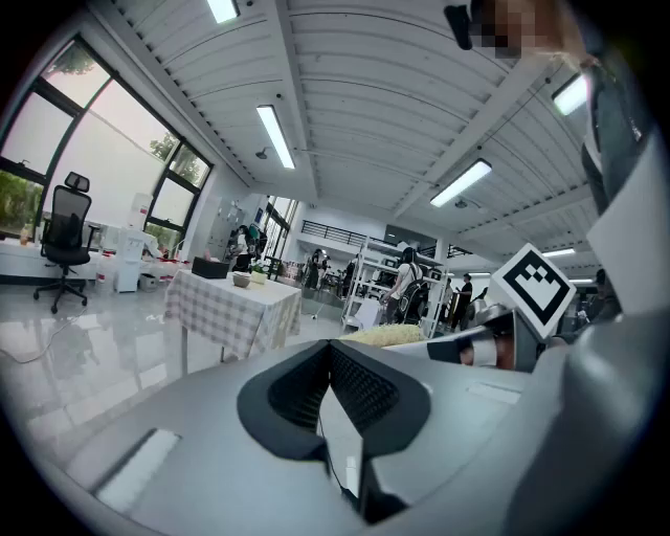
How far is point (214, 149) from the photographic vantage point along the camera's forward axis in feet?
7.286

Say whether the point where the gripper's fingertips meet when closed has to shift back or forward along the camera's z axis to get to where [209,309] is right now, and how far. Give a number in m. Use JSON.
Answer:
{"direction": "forward", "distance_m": 0.553}

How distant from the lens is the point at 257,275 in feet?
3.709

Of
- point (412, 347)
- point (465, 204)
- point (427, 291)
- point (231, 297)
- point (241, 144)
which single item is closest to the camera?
point (412, 347)

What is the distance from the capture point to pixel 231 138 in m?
2.174

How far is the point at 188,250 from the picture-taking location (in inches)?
97.23

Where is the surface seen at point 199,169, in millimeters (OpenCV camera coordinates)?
(-2598, -1937, 2326)

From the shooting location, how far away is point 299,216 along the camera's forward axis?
4159 mm

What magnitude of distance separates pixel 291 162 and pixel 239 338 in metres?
2.531

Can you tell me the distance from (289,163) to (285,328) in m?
2.424

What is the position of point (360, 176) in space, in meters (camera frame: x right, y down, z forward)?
(0.583, -1.667, 2.688)

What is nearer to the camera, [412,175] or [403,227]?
[412,175]

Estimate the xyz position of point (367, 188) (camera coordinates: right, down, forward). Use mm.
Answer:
(795, -1582, 3017)

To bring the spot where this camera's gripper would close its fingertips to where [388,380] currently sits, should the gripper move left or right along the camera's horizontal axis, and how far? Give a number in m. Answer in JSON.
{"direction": "right", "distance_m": 0.019}

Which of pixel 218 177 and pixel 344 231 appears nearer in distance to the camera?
pixel 218 177

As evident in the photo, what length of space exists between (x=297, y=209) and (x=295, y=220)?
1.000 ft

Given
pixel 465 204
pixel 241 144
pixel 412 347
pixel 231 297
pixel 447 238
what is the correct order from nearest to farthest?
pixel 412 347, pixel 231 297, pixel 465 204, pixel 241 144, pixel 447 238

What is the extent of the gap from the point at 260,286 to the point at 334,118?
215.2cm

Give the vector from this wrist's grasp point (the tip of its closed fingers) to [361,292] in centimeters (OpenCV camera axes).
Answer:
(68.4, 52.7, 320.3)

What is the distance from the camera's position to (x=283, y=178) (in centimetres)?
340.5

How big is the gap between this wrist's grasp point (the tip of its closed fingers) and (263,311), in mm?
643

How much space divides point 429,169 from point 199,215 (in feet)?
13.580

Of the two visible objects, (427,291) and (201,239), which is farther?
(201,239)

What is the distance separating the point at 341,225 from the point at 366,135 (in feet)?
8.109

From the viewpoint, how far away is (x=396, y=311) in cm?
159.0

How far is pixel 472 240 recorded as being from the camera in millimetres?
3371

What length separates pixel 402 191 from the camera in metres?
2.734
